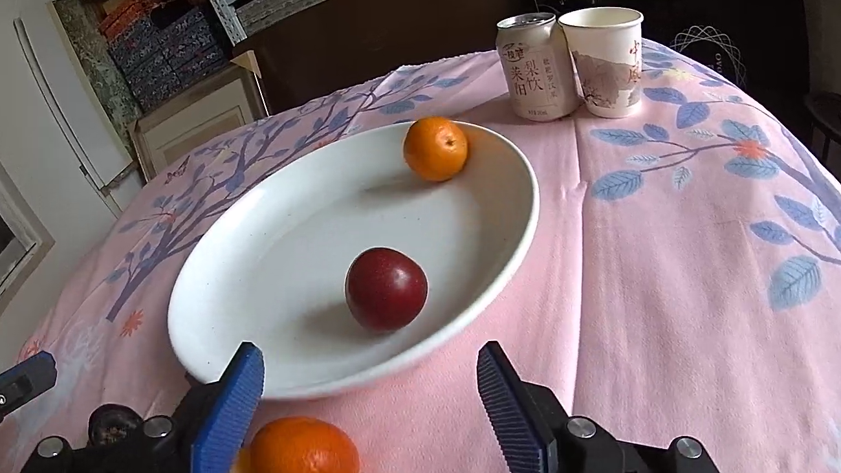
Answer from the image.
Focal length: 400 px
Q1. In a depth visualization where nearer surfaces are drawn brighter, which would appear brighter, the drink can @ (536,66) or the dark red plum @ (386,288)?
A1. The dark red plum.

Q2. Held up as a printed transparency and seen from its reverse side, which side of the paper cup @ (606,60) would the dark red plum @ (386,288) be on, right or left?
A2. Right.

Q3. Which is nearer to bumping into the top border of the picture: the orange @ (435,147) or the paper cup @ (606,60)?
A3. The paper cup.

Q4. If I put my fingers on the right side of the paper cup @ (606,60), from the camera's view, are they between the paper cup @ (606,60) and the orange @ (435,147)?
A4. No.

